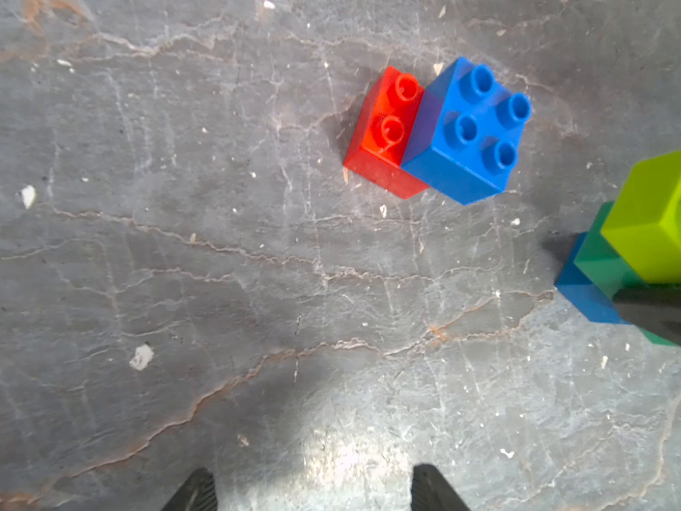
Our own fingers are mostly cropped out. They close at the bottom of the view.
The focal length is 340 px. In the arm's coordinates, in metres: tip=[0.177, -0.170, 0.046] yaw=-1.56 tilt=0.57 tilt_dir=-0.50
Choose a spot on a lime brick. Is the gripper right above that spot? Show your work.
Lime brick: at (678, 203)
Going straight down, the gripper lands at: (281, 437)
Gap right in the image ≈ 0.123 m
Gap up in the image ≈ 0.079 m
Image right, in the arm's axes = (cos(yaw), sin(yaw)) = (cos(-1.56), sin(-1.56)) = (0.011, -1.000)
Image up, in the arm's axes = (-sin(yaw), cos(yaw)) = (1.000, 0.011)
Move = gap right × image right + gap up × image up = 0.123 × (0.011, -1.000) + 0.079 × (1.000, 0.011) = (0.080, -0.122) m
Goal = tip + move = (0.177, -0.170) + (0.080, -0.122) = (0.257, -0.292) m
Distance to move = √(0.080² + (-0.122)²) = 0.146 m
Lined up (within 0.02 m)? 0.146 ≥ 0.02, so no
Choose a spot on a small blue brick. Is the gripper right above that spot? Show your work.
Small blue brick: at (467, 128)
Going straight down, the gripper lands at: (281, 437)
Gap right in the image ≈ 0.052 m
Gap up in the image ≈ 0.099 m
Image right, in the arm's axes = (cos(yaw), sin(yaw)) = (cos(-1.56), sin(-1.56)) = (0.011, -1.000)
Image up, in the arm's axes = (-sin(yaw), cos(yaw)) = (1.000, 0.011)
Move = gap right × image right + gap up × image up = 0.052 × (0.011, -1.000) + 0.099 × (1.000, 0.011) = (0.100, -0.051) m
Goal = tip + move = (0.177, -0.170) + (0.100, -0.051) = (0.277, -0.221) m
Distance to move = √(0.100² + (-0.051)²) = 0.112 m
Lined up (within 0.02 m)? 0.112 ≥ 0.02, so no
